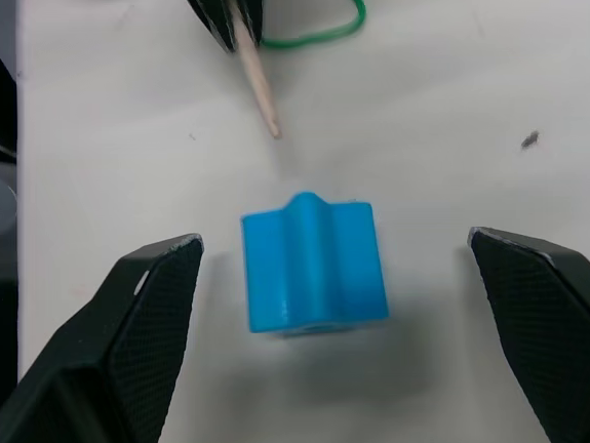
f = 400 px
how far away is the blue block at (315, 271) from the camera in this shot
No need to be exact. Tell me briefly. -> It's 9 cm away.
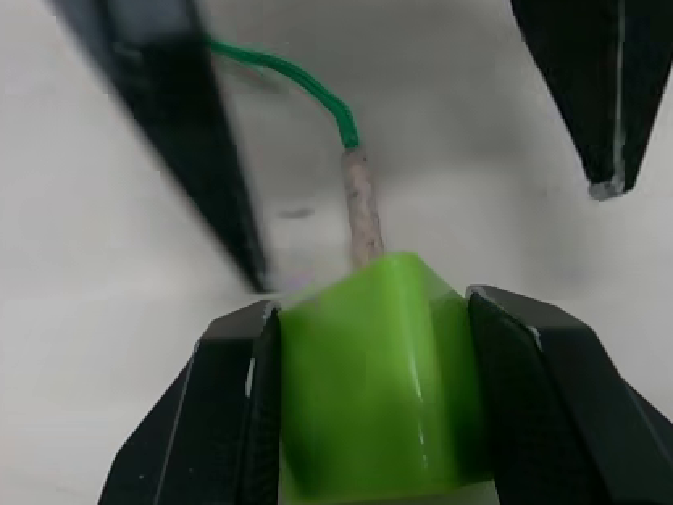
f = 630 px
how far away is the light green block at (380, 379) from the camera in this shot
No need to be exact. Tell me briefly. -> It's 8 cm away.
